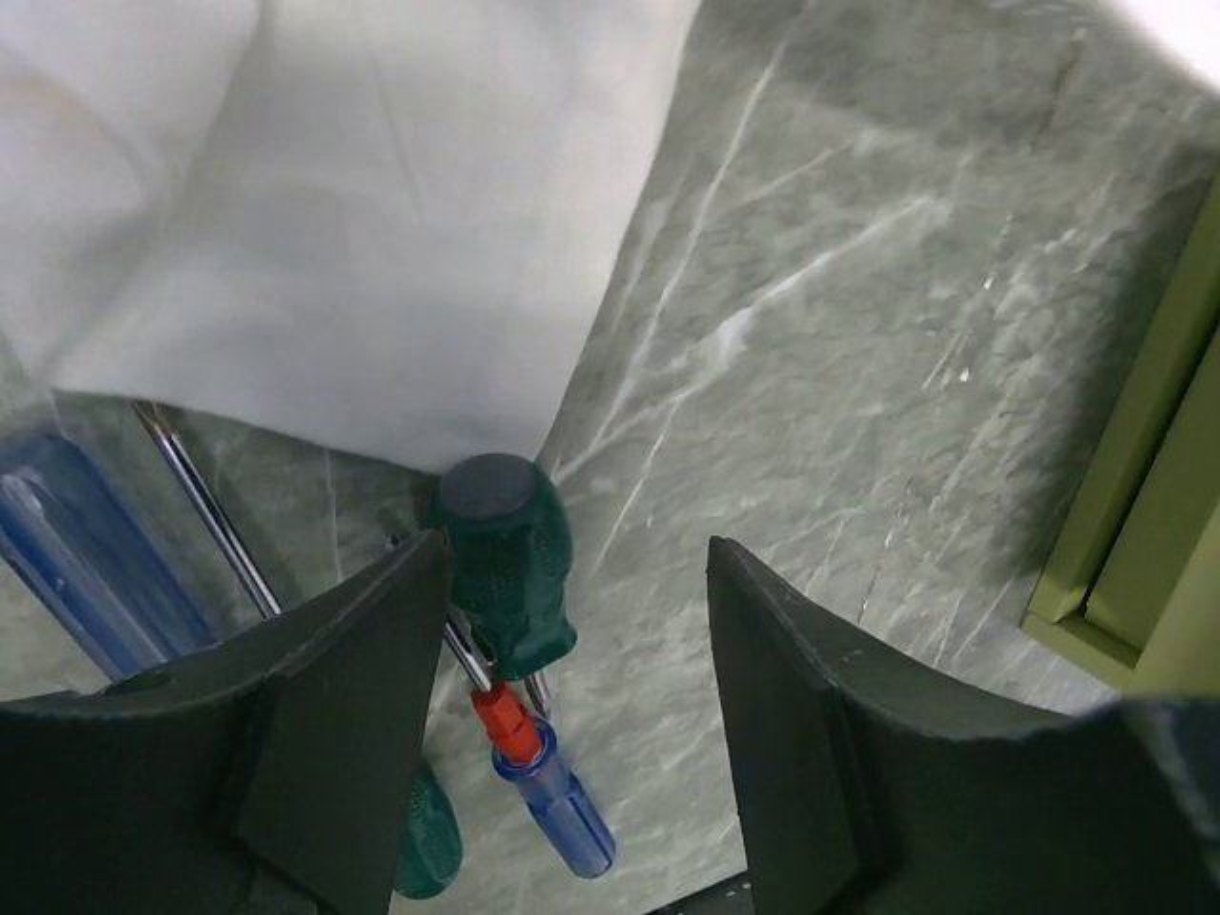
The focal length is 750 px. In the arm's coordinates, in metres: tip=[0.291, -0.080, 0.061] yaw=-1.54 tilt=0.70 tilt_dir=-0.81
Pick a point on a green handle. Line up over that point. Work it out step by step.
Green handle: pixel (498, 509)
Where the gripper would land: (532, 508)
Gap right in the image: about -0.007 m
Gap up in the image: about 0.001 m
Image right, in the arm's axes = (cos(yaw), sin(yaw)) = (cos(-1.54), sin(-1.54)) = (0.031, -1.000)
Image up, in the arm's axes = (-sin(yaw), cos(yaw)) = (1.000, 0.031)
Move = gap right * image right + gap up * image up = -0.007 * (0.031, -1.000) + 0.001 * (1.000, 0.031) = (0.001, 0.007) m
Goal = tip + move = (0.291, -0.080) + (0.001, 0.007) = (0.292, -0.073) m
Length of the move = sqrt(0.001^2 + 0.007^2) = 0.007 m
Already lined up (within 0.02 m)? 0.007 < 0.02, so yes
